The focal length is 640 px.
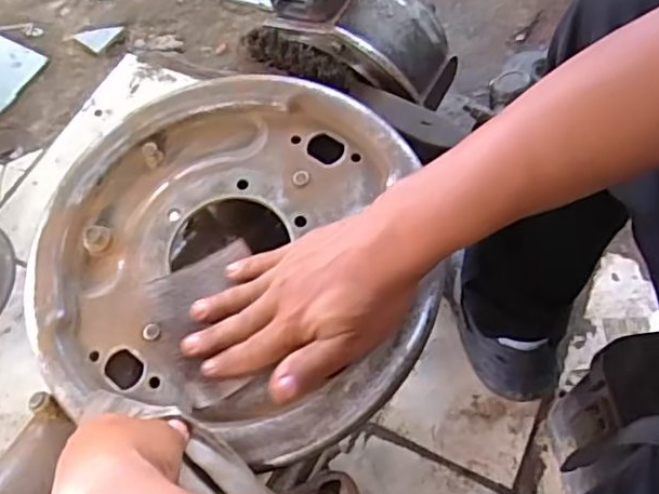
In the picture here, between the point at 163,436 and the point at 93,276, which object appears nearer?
the point at 163,436

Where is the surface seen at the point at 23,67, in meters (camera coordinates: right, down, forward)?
(-0.509, -0.298, 1.045)

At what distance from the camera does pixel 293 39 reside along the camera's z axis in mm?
553

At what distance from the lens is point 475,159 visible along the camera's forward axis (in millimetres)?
364

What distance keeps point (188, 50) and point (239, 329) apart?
2.556 feet

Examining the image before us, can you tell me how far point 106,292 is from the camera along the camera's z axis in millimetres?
469

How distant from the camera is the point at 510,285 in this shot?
0.664 metres

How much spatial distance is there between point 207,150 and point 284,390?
0.730ft

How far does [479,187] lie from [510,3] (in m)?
0.785

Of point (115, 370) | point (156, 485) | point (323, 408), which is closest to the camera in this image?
point (156, 485)

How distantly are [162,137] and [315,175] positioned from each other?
13.3 cm

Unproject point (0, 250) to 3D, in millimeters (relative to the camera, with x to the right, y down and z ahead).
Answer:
(-452, 4, 866)

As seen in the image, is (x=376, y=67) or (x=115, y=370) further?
(x=376, y=67)

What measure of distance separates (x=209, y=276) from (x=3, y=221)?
590mm

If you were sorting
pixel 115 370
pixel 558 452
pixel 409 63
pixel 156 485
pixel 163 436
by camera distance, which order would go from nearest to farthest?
pixel 156 485, pixel 163 436, pixel 115 370, pixel 409 63, pixel 558 452

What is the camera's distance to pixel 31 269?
0.471m

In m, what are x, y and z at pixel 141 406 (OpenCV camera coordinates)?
(-0.126, 0.107, 0.424)

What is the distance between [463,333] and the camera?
78.2 centimetres

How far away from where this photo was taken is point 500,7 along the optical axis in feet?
3.371

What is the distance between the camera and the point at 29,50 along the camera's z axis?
1063 millimetres

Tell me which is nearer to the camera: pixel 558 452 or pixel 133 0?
pixel 558 452

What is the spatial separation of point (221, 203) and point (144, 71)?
0.639 meters

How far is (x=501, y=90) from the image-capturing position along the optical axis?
542mm
